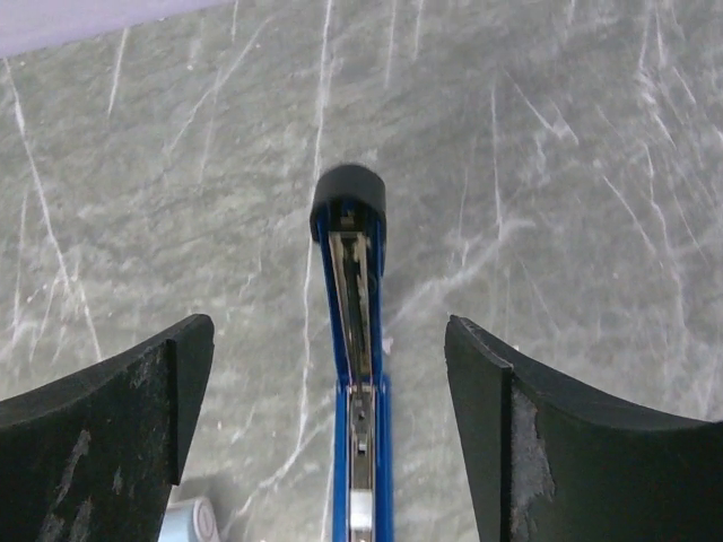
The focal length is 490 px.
1. How far back from the lens is the spot at pixel column 677, row 381? Round it. Don't use digits.
eleven inches
2. What's the distance from my viewpoint to the spot at pixel column 456, row 69? Round it. Don't use digits.
thirteen inches
3. What's the camera depth reading for the spot at pixel column 655, row 314? Round it. Don't use digits.
twelve inches
